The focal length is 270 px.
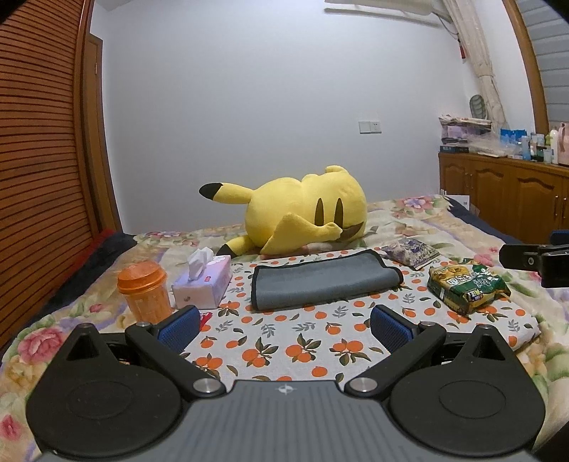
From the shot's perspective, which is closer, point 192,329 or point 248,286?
point 192,329

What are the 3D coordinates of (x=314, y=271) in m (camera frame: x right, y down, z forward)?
(0.063, 0.058, 0.601)

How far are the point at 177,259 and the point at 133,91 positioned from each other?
1.61 m

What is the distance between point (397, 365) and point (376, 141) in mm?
1973

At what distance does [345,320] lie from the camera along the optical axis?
42.7 cm

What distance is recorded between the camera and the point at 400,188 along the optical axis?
1881 millimetres

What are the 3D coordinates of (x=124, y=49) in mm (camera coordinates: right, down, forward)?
(-1302, -1569, 1361)

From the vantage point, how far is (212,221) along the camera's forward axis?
1.89 metres

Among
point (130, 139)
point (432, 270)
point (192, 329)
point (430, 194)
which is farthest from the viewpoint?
point (430, 194)

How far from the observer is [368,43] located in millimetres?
1499

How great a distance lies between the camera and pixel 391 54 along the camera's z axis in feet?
5.01

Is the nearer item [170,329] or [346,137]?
[170,329]

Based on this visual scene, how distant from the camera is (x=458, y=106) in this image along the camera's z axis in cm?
164.9

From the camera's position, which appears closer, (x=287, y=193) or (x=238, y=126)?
(x=287, y=193)

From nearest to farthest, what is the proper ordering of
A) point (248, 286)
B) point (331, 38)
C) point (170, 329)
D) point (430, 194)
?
point (170, 329) → point (248, 286) → point (331, 38) → point (430, 194)

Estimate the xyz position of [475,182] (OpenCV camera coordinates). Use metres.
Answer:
(1.266, -0.428, 1.415)

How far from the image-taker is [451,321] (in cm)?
35.9

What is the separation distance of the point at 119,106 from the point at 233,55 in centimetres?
95.4

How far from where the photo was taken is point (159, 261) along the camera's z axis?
2.604 feet

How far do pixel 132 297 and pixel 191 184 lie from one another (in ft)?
5.27

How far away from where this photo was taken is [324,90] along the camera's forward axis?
1.63 m

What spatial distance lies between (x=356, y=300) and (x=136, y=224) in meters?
1.93

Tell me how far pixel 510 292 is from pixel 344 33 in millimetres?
2009
